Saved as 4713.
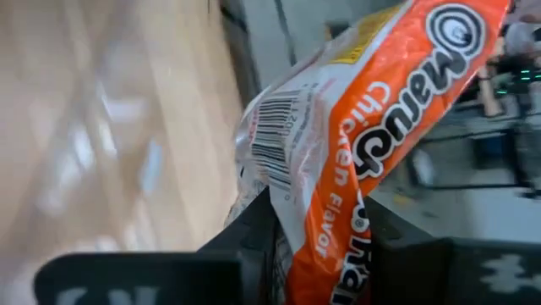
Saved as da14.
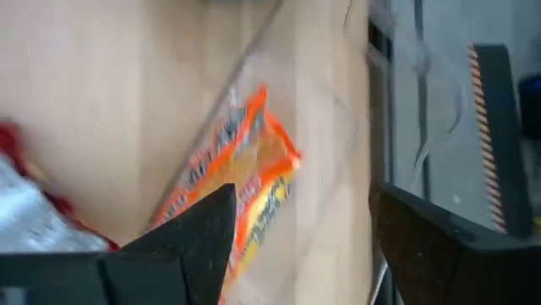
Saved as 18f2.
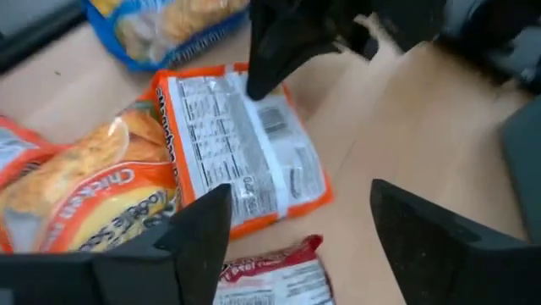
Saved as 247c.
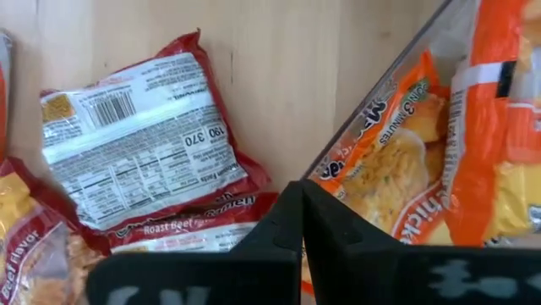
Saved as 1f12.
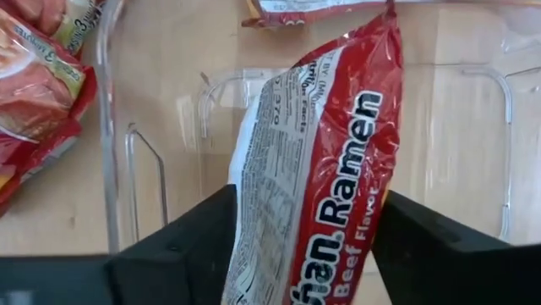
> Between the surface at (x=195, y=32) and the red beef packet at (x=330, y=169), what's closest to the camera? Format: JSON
{"estimate": "red beef packet at (x=330, y=169)"}
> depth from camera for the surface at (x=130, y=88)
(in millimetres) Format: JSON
{"estimate_mm": 163}
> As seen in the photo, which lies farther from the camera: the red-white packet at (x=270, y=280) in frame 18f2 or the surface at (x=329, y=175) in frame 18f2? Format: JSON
{"estimate": "surface at (x=329, y=175) in frame 18f2"}
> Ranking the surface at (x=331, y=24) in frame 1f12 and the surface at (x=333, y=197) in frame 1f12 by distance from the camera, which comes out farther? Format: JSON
{"estimate": "surface at (x=331, y=24) in frame 1f12"}
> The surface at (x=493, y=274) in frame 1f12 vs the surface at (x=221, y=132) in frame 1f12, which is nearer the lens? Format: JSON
{"estimate": "surface at (x=493, y=274) in frame 1f12"}
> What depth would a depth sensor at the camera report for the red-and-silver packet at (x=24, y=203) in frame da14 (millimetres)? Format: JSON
{"estimate_mm": 158}
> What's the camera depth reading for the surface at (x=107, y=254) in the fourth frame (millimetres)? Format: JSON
{"estimate_mm": 175}
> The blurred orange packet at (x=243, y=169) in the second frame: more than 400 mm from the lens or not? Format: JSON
{"estimate": false}
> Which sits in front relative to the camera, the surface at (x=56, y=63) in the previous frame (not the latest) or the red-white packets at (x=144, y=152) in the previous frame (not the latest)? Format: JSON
{"estimate": "red-white packets at (x=144, y=152) in the previous frame (not the latest)"}
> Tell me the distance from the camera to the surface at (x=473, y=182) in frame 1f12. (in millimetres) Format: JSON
{"estimate_mm": 205}
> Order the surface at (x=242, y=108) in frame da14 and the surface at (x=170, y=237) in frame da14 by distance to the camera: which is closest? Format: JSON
{"estimate": "surface at (x=170, y=237) in frame da14"}
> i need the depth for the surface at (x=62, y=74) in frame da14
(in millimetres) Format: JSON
{"estimate_mm": 194}
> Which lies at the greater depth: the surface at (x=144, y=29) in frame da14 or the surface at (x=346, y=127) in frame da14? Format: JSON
{"estimate": "surface at (x=346, y=127) in frame da14"}
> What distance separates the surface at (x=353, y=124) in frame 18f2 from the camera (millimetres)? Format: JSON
{"estimate_mm": 273}
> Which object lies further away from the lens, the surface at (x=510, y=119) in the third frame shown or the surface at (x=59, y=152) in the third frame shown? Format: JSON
{"estimate": "surface at (x=510, y=119) in the third frame shown"}
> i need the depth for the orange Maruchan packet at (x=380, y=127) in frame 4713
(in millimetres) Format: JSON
{"estimate_mm": 71}
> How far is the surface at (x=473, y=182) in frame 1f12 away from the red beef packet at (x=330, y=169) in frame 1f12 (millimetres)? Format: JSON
{"estimate_mm": 190}
